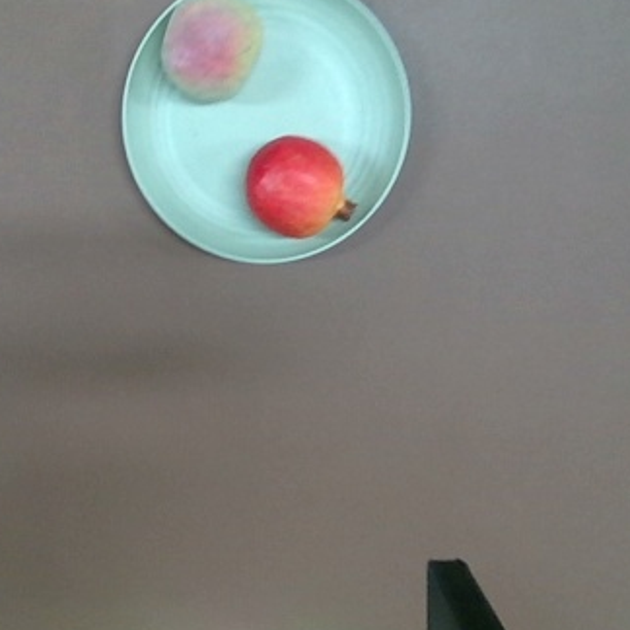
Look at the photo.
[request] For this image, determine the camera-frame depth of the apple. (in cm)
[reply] 54.8cm
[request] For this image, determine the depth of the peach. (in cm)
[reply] 52.8cm
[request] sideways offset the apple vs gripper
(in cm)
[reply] right: 4.3cm
